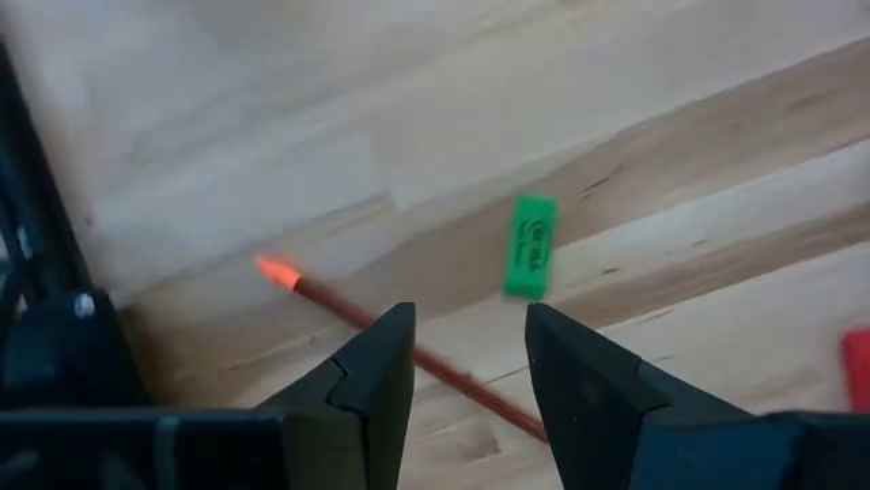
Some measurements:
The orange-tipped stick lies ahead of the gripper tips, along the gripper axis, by 10.6 cm.
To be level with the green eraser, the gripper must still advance 10.3 cm.
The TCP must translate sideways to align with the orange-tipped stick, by 9.0 cm to the left.
